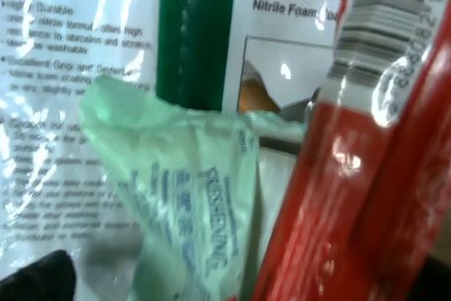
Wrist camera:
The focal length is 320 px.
### If this photo were printed on thin paper and held up to a light, would the pale green packet at (176, 152) look to the left or right of the long red packet at (396, 75) when seen from the front?
left

### Is more or less of the long red packet at (396, 75) found on the photo's right half than on its left half?
more

